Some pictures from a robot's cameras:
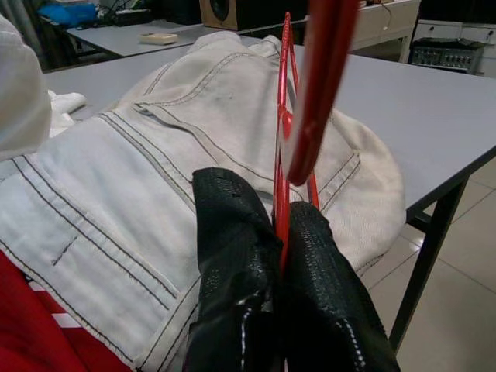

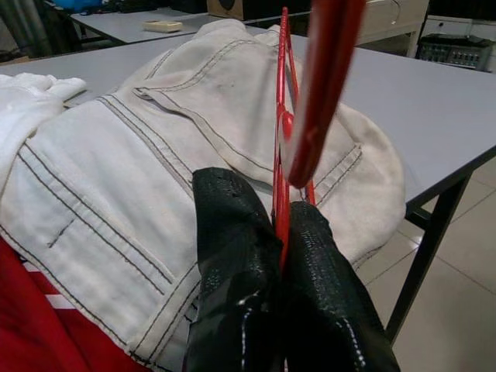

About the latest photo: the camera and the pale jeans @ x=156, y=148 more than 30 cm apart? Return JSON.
{"estimate": false}
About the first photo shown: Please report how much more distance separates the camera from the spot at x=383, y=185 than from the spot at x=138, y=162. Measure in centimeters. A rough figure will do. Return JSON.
{"estimate_cm": 3}
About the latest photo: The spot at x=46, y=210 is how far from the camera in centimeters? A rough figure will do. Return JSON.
{"estimate_cm": 15}
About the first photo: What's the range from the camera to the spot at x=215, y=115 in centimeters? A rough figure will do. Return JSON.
{"estimate_cm": 23}
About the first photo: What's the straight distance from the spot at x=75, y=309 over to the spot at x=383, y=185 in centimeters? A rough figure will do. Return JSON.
{"estimate_cm": 18}
